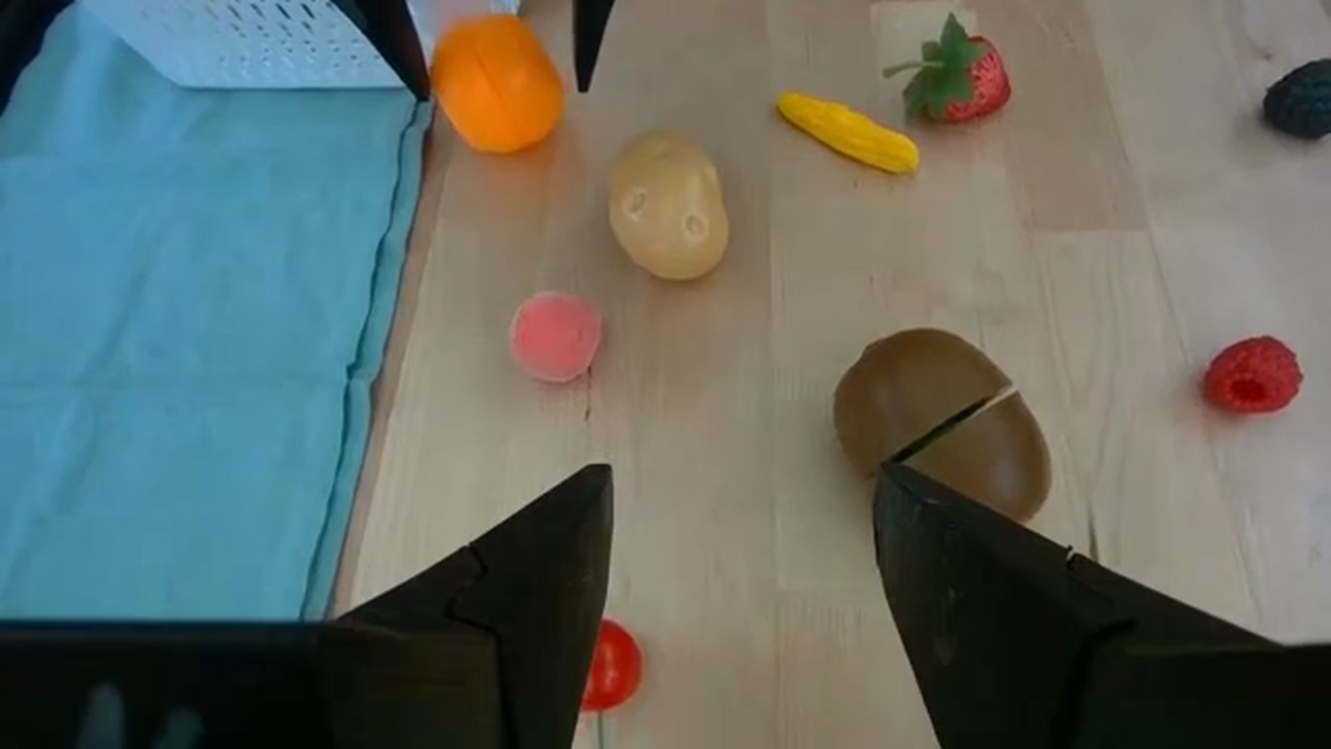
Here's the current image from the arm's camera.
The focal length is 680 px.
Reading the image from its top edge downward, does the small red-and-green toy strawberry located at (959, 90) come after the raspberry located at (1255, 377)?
no
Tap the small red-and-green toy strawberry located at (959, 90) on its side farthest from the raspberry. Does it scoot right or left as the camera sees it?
right
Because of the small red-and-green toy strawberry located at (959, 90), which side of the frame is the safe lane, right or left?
left
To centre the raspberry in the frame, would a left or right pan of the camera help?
right
